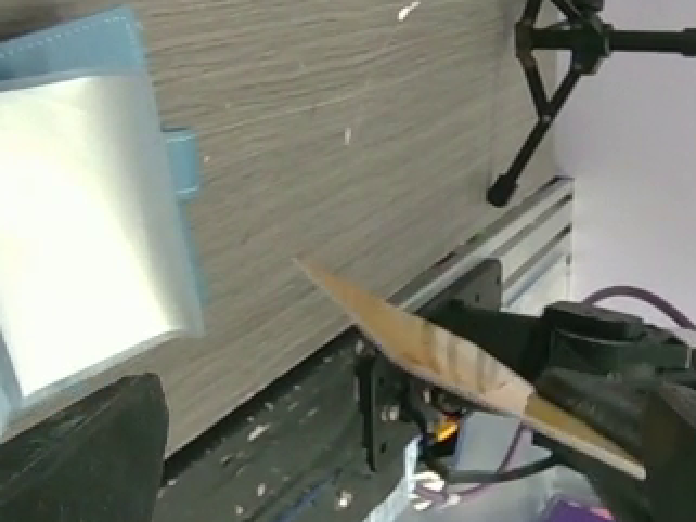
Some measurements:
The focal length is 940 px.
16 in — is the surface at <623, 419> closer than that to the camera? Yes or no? yes
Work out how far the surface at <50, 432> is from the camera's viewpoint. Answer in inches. Somewhere near 4.5 in.
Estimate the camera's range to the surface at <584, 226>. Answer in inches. Estimated at 32.8 in.
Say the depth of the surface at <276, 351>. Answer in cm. I'd say 42.0 cm.
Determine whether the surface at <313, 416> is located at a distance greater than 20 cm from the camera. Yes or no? yes
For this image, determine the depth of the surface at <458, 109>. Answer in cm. That's 57.4 cm.
